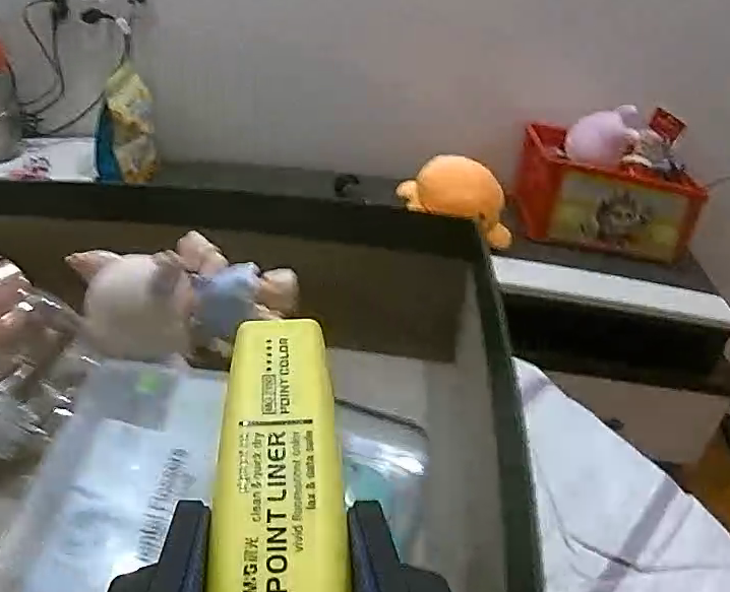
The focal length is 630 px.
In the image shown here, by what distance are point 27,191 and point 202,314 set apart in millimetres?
114

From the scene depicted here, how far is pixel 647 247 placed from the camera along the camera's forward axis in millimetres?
1067

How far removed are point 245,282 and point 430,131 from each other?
1051 mm

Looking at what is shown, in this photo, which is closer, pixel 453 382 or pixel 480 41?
pixel 453 382

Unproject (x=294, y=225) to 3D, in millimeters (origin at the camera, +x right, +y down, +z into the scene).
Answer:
(-28, -28, 252)

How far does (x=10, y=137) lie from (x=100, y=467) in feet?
3.984

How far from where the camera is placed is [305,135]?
121.6cm

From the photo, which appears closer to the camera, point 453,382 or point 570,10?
point 453,382

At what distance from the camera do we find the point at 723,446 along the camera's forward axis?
1.271m

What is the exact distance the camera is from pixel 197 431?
163 millimetres

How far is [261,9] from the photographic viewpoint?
1087 mm

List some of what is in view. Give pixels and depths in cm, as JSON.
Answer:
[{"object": "yellow highlighter", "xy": [282, 523], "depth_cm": 10.2}, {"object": "patterned cloth", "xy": [643, 533], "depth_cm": 18.7}]

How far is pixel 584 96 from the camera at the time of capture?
115.1cm

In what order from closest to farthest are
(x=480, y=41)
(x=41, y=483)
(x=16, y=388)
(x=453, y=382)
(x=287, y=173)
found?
1. (x=41, y=483)
2. (x=16, y=388)
3. (x=453, y=382)
4. (x=480, y=41)
5. (x=287, y=173)

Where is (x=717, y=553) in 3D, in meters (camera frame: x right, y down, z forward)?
(0.127, 0.084, 0.181)

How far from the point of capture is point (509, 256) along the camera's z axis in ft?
3.313

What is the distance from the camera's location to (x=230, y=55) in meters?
1.132

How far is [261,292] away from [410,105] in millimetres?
1037
